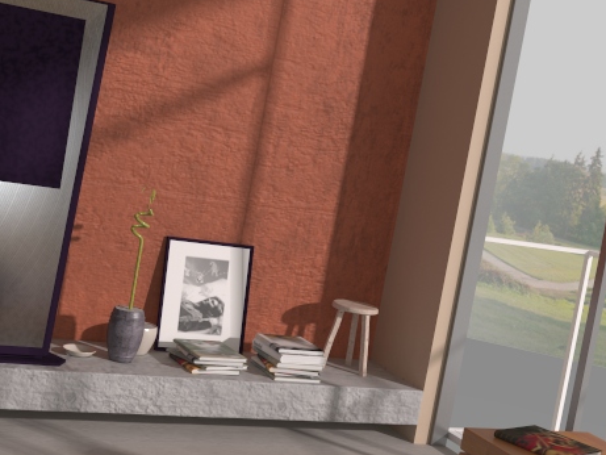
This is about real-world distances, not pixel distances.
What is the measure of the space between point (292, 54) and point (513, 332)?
17.4m

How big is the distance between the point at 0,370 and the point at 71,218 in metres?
0.70

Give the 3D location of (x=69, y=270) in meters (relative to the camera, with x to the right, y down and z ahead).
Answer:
(-1.10, 0.20, 5.60)

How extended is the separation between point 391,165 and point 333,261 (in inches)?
23.6

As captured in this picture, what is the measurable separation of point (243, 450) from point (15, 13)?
214 centimetres

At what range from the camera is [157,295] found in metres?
5.80

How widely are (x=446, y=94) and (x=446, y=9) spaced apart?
47cm

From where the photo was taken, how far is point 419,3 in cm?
613

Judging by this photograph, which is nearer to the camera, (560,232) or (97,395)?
(97,395)

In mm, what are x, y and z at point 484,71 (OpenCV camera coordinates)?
(896, -769, 5688)

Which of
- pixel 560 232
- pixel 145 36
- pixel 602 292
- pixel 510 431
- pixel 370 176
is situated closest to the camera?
pixel 510 431

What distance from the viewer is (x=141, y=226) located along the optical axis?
539 centimetres

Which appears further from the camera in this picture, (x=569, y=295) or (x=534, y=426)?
(x=569, y=295)

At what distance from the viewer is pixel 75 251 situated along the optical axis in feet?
18.4

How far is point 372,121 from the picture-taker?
6.14m

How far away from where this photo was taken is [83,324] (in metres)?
5.68

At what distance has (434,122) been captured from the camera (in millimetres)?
6053

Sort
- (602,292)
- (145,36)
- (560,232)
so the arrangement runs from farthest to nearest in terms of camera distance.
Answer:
1. (560,232)
2. (145,36)
3. (602,292)

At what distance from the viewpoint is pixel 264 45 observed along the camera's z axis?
5.81m

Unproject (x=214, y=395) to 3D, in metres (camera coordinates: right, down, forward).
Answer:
(-0.40, 0.76, 5.38)

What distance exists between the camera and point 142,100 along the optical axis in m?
5.60

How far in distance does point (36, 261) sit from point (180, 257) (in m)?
0.91

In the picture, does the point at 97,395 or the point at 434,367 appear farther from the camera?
the point at 434,367
